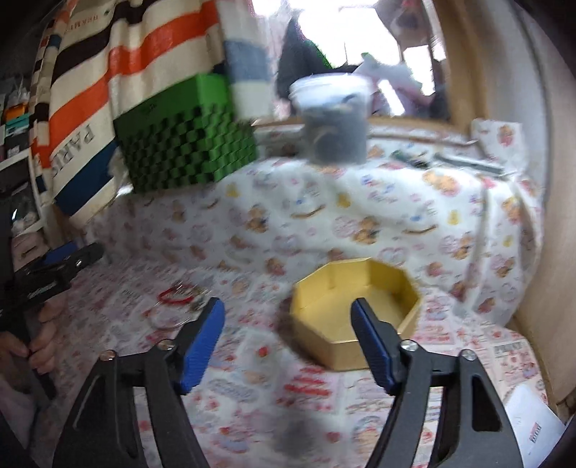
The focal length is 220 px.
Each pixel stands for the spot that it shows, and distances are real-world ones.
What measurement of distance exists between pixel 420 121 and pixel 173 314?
0.475 metres

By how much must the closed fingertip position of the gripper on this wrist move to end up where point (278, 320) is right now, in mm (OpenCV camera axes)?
(-12, 49, 103)

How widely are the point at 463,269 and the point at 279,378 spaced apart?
0.259m

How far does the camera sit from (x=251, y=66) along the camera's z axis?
213 mm

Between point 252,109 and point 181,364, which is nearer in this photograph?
point 181,364

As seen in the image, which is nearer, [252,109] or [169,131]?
[169,131]

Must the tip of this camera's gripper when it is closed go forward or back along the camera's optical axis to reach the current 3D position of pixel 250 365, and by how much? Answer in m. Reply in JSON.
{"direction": "forward", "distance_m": 0.051}

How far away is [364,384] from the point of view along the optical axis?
0.486 feet

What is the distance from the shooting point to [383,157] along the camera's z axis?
0.892 feet

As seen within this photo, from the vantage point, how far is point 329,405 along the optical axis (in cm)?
13.8

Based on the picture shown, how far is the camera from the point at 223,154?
24.5 centimetres

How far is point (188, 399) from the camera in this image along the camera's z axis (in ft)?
0.473

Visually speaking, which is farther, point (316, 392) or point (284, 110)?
point (284, 110)

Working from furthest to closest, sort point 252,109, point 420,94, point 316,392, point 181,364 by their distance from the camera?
point 420,94, point 252,109, point 316,392, point 181,364

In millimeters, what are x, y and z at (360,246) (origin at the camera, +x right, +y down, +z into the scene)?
(86, 4, 253)

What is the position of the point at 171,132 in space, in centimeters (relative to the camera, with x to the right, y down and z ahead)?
(-14.0, -13.3, 21.4)

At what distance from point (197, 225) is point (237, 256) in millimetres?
76

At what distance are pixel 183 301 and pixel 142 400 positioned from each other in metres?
0.153

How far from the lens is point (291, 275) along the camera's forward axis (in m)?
0.299

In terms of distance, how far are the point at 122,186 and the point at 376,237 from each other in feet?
1.450

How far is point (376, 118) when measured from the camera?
303 millimetres

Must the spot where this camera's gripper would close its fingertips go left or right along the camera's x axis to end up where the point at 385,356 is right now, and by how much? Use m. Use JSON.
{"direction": "right", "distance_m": 0.034}

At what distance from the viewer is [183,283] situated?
0.994 feet

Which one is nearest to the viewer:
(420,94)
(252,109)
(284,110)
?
(252,109)

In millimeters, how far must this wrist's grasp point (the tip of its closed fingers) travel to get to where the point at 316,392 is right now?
92

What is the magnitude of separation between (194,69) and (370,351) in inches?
17.14

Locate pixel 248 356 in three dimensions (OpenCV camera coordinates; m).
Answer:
(-0.038, 0.108, 0.190)
